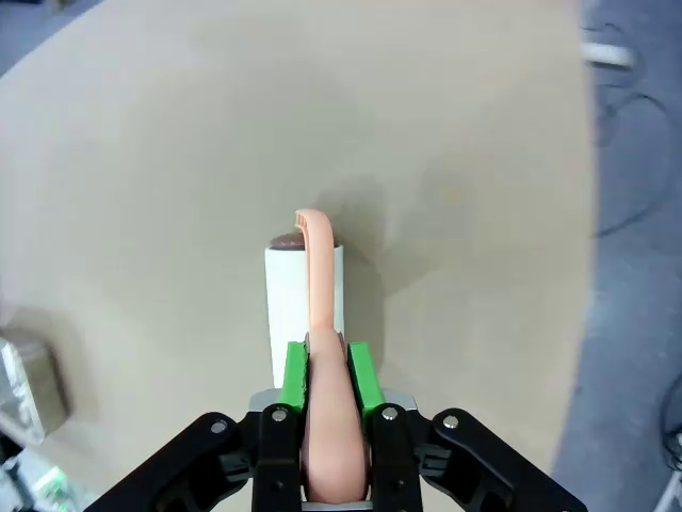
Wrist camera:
Along the viewing direction, how far away is the spot at (19, 326)?
(1) 38.7 centimetres (2) 136.3 centimetres (3) 58.9 centimetres (4) 89.6 centimetres
=> 1
how far apart the spot at (19, 326) and the spot at (123, 188)
(1) 31.3 centimetres (2) 59.4 centimetres
=> 1
What's the z-distance of the spot at (294, 461) from the camera?
(1) 4.8 centimetres (2) 2.8 centimetres (3) 8.2 centimetres
=> 3
Which of the spot at (420, 220) or the spot at (91, 230) is the shorter distance from the camera?
(1) the spot at (91, 230) (2) the spot at (420, 220)
=> 2
